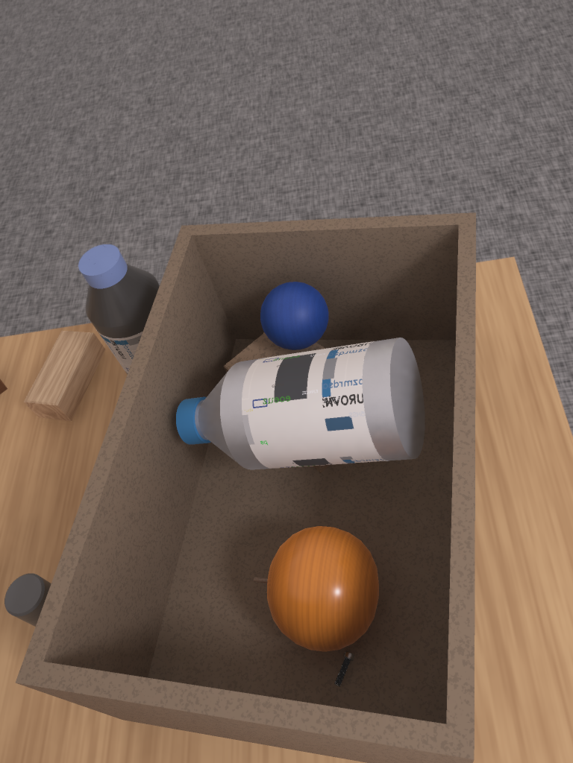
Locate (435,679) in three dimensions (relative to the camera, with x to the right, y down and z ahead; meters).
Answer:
(0.084, 0.169, 0.362)

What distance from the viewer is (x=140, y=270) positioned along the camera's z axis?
46.5 centimetres

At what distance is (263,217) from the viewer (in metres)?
1.738

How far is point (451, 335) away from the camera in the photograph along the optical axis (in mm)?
488

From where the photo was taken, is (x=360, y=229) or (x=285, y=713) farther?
(x=360, y=229)

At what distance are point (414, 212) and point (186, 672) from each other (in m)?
1.433

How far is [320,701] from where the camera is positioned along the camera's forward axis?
36.7cm

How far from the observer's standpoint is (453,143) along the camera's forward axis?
1.754 meters

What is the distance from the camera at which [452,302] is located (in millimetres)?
458

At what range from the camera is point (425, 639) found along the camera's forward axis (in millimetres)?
375

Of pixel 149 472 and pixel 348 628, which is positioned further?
pixel 149 472

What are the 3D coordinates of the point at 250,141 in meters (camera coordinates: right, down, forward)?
(-0.110, -0.732, 1.951)

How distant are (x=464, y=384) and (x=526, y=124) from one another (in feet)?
5.467

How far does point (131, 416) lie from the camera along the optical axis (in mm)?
368

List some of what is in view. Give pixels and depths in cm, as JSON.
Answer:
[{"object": "bolt", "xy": [344, 667], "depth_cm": 37.1}, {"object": "block", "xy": [65, 375], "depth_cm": 52.1}]

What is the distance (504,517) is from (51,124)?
230.9 centimetres

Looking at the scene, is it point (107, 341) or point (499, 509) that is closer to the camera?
point (499, 509)

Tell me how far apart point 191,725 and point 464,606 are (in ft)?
0.529
